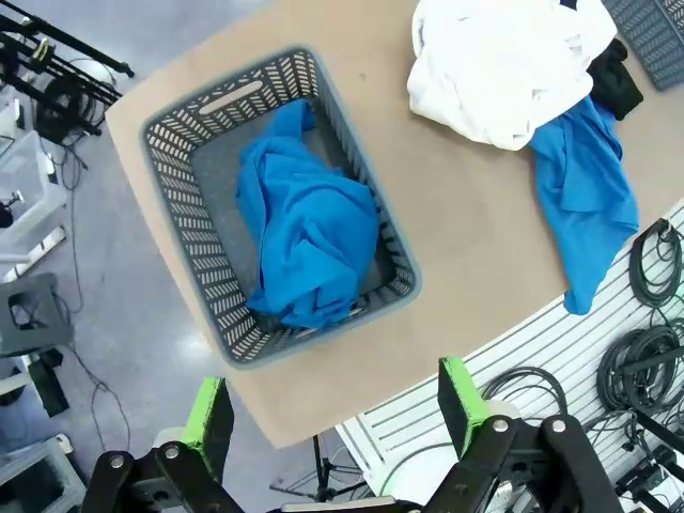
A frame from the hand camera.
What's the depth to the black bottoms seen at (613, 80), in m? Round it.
0.38 metres
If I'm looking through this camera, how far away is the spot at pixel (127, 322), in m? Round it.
1.42 metres
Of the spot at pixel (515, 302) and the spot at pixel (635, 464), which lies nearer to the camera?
the spot at pixel (515, 302)
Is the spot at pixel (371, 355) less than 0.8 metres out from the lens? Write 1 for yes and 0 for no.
1
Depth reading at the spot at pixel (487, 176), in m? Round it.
0.50 metres
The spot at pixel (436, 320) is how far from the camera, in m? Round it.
0.51 metres
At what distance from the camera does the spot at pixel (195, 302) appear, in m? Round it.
0.52 metres
